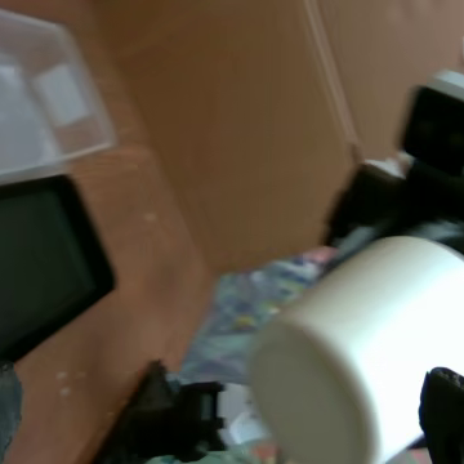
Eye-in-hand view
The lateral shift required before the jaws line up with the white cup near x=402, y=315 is 6.6 cm right.
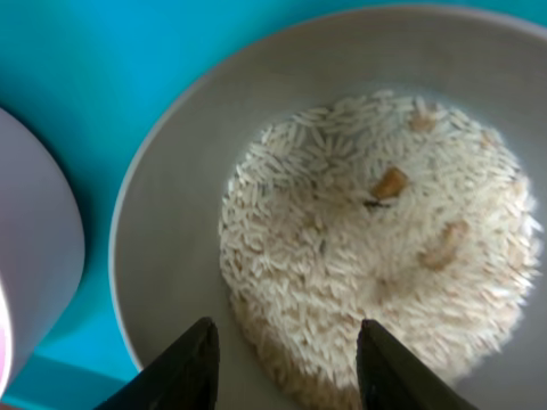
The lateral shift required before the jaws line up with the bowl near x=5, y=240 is 7.1 cm left.
